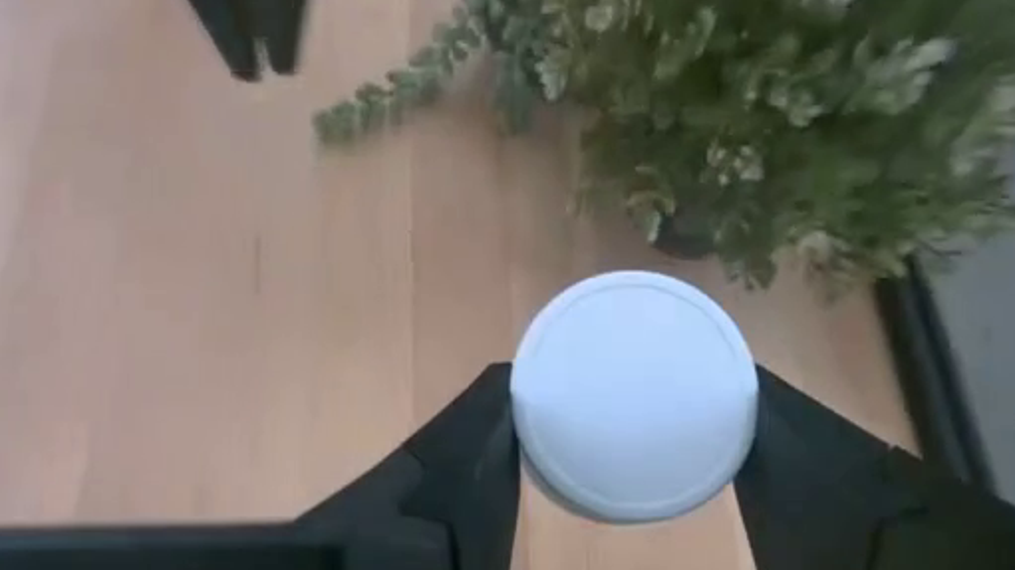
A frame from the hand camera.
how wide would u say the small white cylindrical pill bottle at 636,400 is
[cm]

approx. 3.5 cm

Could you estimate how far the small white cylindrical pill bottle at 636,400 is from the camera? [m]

approx. 0.090 m

